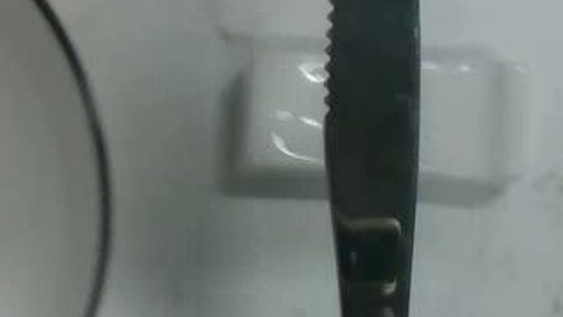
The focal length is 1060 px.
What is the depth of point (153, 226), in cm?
28.2
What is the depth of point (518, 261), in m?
0.282
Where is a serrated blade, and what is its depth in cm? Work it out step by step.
Pixel: (375, 18)
Edges: (330, 109), (418, 111)
Span in the image = √((418 - 330)² + (111 - 109)²) = 88 px
Real span ≈ 1.4 cm
Distance from the camera = focal length · real span / span in the image = 1060 · 1.4 / 88 = 16.9 cm
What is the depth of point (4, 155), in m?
0.281
